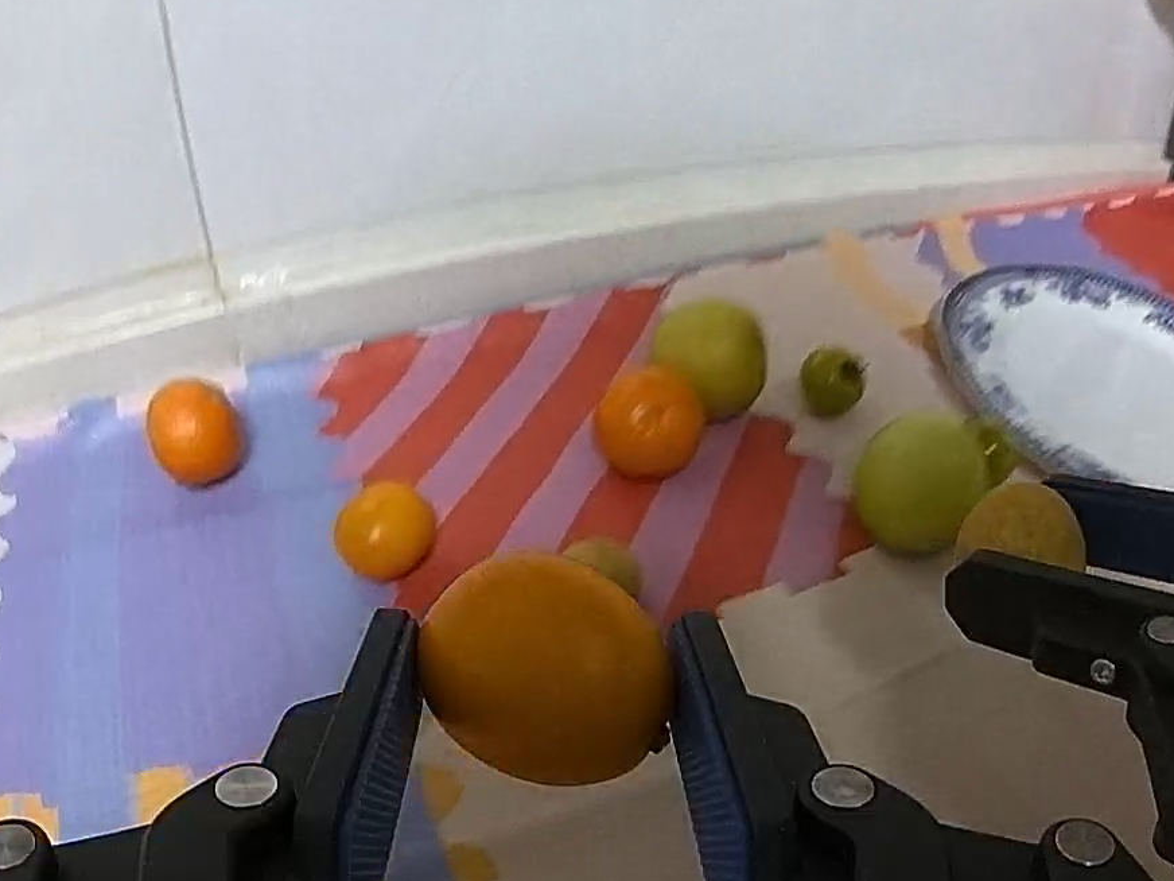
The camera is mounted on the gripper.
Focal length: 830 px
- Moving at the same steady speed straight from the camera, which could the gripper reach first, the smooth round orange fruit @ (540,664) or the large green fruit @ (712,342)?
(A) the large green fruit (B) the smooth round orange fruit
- B
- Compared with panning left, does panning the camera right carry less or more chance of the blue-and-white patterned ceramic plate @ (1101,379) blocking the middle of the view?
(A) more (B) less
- A
